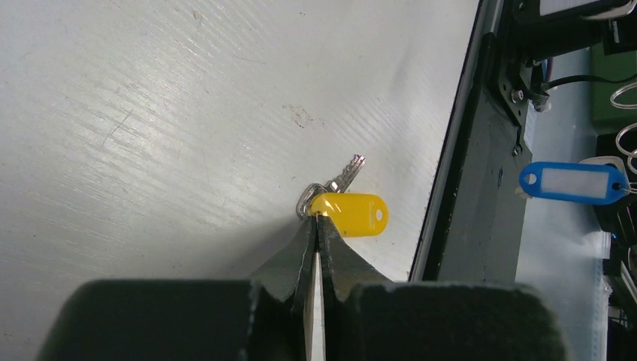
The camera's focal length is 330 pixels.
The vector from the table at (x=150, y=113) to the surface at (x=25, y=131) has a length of 34 mm.
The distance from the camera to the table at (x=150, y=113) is 115 mm.
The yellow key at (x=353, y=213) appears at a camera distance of 162 mm.
